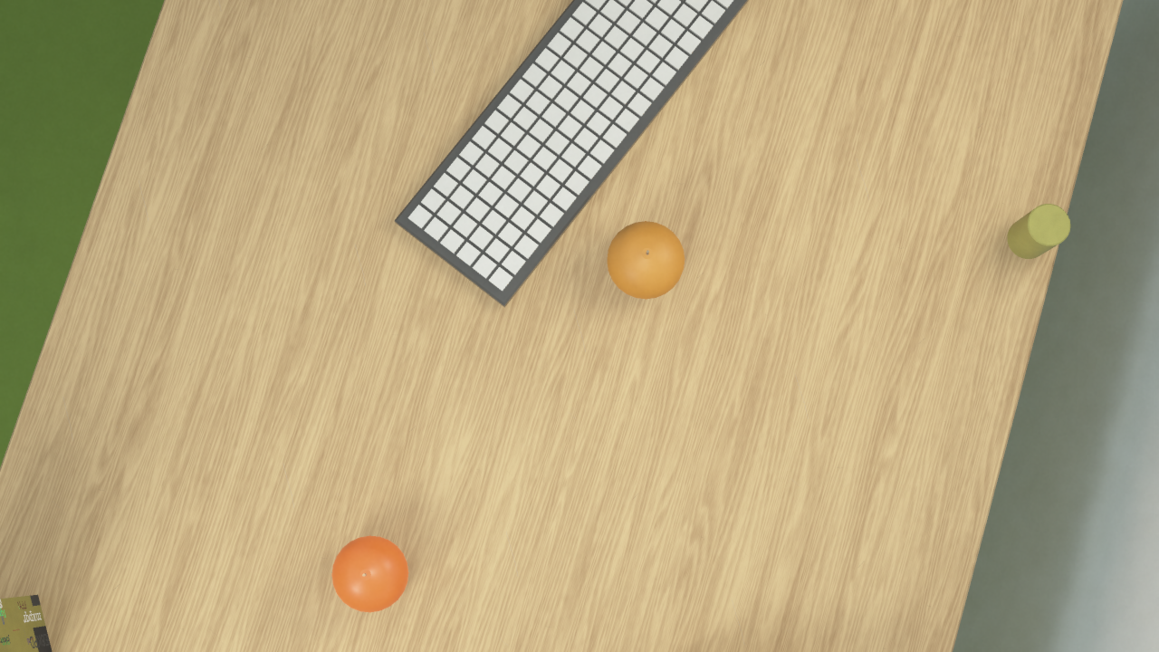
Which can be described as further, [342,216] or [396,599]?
[342,216]

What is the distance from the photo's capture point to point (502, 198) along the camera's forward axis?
1407 mm

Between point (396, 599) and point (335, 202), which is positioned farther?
point (335, 202)

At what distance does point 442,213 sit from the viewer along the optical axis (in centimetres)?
140.5

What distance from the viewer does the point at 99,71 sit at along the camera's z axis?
2.10m

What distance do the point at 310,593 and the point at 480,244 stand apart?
352mm

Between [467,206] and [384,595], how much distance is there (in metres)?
0.36

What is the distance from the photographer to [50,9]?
2109 millimetres

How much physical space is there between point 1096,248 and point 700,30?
0.59 meters

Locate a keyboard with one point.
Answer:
(558, 133)

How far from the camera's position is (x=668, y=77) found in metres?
1.42

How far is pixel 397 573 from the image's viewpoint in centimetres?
132.7

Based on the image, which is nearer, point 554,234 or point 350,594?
point 350,594

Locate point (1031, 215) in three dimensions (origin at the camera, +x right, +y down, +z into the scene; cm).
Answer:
(40.3, -9.9, 135.4)

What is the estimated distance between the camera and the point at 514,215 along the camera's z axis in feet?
4.61

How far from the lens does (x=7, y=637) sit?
1276mm

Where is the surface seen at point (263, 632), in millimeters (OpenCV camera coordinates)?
(-284, 276, 1370)

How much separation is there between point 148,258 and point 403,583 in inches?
15.32
